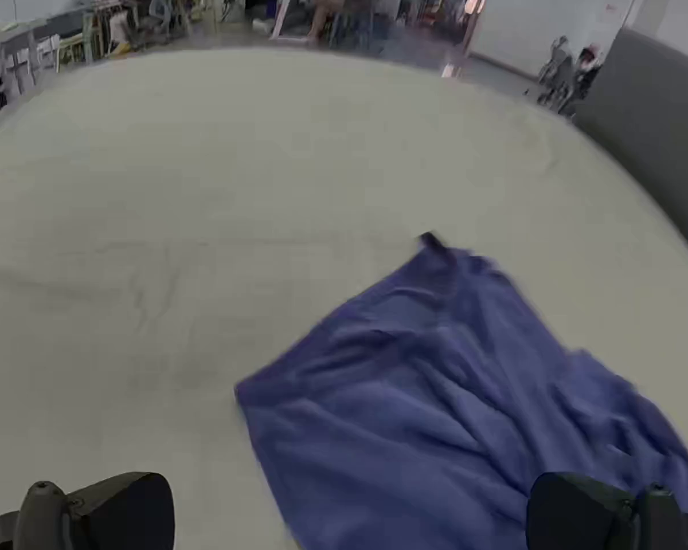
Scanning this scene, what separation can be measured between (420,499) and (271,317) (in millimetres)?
153

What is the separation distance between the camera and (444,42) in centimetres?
577.6

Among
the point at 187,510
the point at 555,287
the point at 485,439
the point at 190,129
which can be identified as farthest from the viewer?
the point at 190,129

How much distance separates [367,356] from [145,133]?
43.3cm

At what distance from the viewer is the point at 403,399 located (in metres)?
0.188

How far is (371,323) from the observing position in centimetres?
22.3

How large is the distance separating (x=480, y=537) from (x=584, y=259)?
35.8 cm

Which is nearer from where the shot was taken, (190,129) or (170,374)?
(170,374)

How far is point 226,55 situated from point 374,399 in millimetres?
960

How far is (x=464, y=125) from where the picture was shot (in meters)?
0.574

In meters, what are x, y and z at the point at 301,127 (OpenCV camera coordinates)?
(-0.059, -0.211, 0.437)

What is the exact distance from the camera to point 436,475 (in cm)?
16.4

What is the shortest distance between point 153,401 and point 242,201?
0.201 metres

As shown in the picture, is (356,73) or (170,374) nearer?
(170,374)

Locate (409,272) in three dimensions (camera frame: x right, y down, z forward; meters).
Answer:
(0.054, -0.002, 0.270)

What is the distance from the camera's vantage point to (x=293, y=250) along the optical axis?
0.269m

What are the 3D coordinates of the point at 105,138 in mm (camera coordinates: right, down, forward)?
(-347, -214, 377)

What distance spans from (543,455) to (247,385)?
20.0 centimetres

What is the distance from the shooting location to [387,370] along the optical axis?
0.670 ft

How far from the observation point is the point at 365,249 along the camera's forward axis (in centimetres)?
28.3

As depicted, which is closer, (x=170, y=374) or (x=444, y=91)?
(x=170, y=374)

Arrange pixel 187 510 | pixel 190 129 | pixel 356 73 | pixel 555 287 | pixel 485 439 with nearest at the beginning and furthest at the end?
pixel 187 510 < pixel 485 439 < pixel 555 287 < pixel 190 129 < pixel 356 73

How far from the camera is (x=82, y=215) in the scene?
26.5 cm
